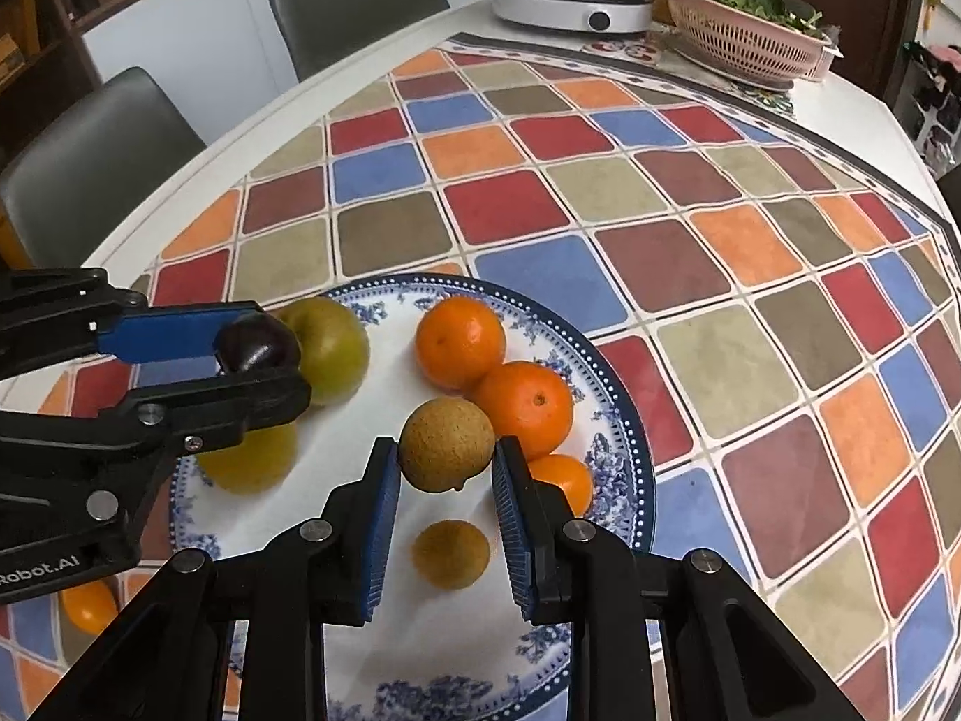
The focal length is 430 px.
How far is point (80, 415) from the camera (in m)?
0.217
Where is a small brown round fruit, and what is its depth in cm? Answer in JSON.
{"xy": [446, 447], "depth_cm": 10.7}
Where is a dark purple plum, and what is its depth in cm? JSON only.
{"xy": [258, 345], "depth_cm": 11.8}
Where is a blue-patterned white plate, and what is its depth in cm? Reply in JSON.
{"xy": [439, 676], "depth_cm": 12.3}
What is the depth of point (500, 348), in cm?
17.8
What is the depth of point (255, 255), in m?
0.276
